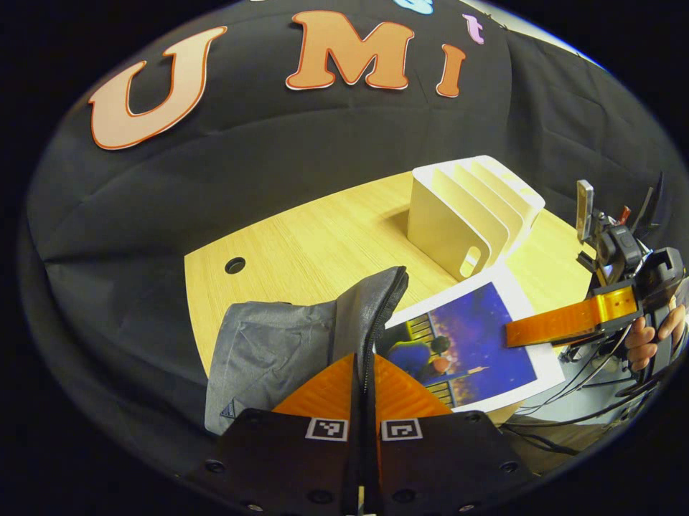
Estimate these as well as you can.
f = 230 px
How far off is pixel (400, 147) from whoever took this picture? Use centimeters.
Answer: The camera is 71.6 centimeters from pixel (400, 147).
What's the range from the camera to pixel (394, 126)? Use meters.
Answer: 0.641 meters.
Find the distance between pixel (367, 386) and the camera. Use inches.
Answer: 3.7 inches.
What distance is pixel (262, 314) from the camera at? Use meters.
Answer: That's 0.416 meters.
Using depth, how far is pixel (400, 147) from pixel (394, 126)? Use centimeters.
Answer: It comes to 10.0 centimeters.
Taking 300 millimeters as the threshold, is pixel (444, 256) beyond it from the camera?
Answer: Yes.
